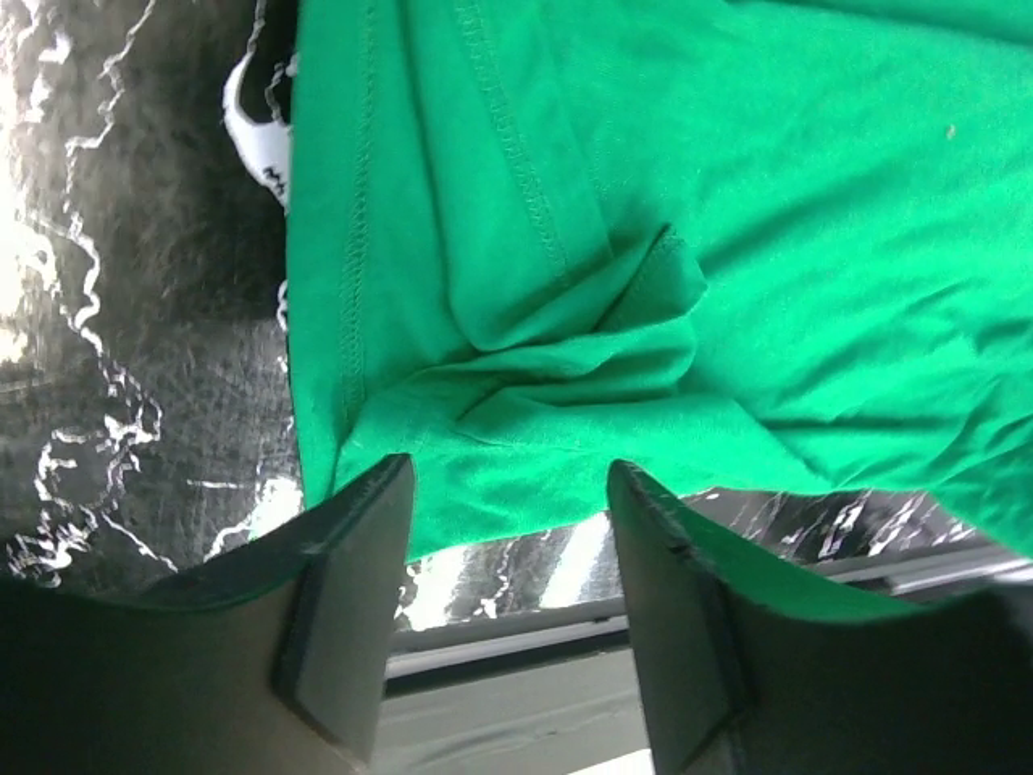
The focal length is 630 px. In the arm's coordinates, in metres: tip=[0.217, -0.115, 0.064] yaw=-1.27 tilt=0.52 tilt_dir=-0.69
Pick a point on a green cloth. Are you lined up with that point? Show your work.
Green cloth: pixel (707, 242)
Where the gripper would land: (446, 382)
Offset right in the image ≈ 0.093 m
Offset up in the image ≈ 0.027 m
Image right, in the arm's axes = (cos(yaw), sin(yaw)) = (cos(-1.27), sin(-1.27)) = (0.296, -0.955)
Image up, in the arm's axes = (-sin(yaw), cos(yaw)) = (0.955, 0.296)
Move = offset right * image right + offset up * image up = 0.093 * (0.296, -0.955) + 0.027 * (0.955, 0.296) = (0.053, -0.081) m
New position = tip + move = (0.217, -0.115) + (0.053, -0.081) = (0.270, -0.196) m
Length of the move = sqrt(0.053^2 + (-0.081)^2) = 0.097 m
Lined up (within 0.02 m)? 0.097 >= 0.02, so no
